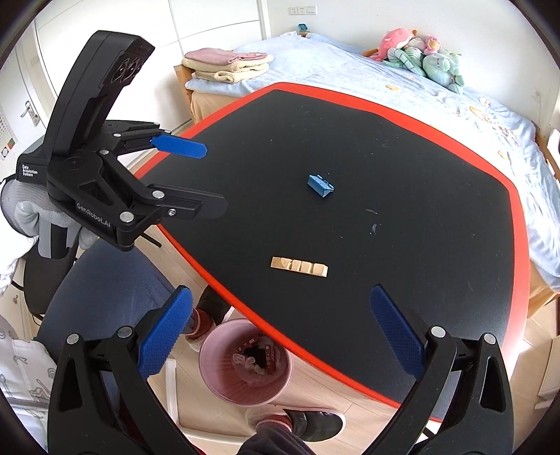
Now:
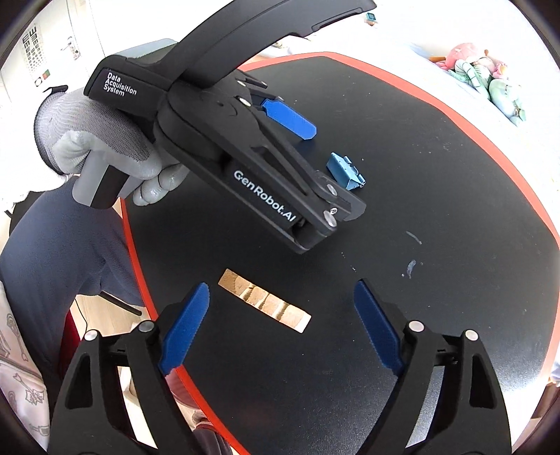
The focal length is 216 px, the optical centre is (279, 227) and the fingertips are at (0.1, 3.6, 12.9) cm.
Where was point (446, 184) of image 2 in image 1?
[388, 172]
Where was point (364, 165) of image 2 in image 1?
[330, 176]
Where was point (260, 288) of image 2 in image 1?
[296, 260]
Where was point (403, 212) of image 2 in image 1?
[361, 198]
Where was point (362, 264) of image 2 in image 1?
[345, 233]
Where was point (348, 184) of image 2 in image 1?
[324, 192]
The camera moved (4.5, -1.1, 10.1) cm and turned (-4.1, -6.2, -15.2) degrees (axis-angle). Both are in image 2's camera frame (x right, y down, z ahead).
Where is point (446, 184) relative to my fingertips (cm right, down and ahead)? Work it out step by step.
In image 1: (388, 172)
Lens distortion: too large to triangulate
Depth by eye ≈ 16.7 cm
Right of the camera ≈ 16.8 cm
Down from the camera ≈ -4.2 cm
From the fingertips = (right, down, depth) - fingertips = (16.8, -4.2, 16.7) - (0.1, 3.6, 12.9) = (16.7, -7.8, 3.8) cm
Between the fingers? no
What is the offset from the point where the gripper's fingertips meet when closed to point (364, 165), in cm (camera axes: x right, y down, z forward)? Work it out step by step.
In image 1: (330, 176)
Lens distortion: too large to triangulate
Depth by eye ≈ 18.0 cm
Right of the camera ≈ 7.7 cm
Down from the camera ≈ -5.6 cm
From the fingertips = (right, down, depth) - fingertips = (7.7, -5.6, 18.0) - (0.1, 3.6, 12.9) = (7.6, -9.2, 5.1) cm
Between the fingers? no
